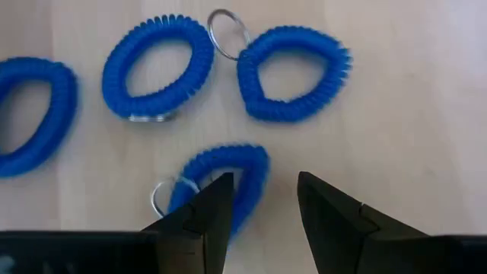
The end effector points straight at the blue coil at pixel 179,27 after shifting 4.0 cm left and 6.5 cm up.
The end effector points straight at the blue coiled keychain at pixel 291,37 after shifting 1.0 cm right and 6.1 cm up.
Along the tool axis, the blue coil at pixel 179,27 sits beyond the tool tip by 2.6 cm.
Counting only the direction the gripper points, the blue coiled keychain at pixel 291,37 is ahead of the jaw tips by 2.2 cm.
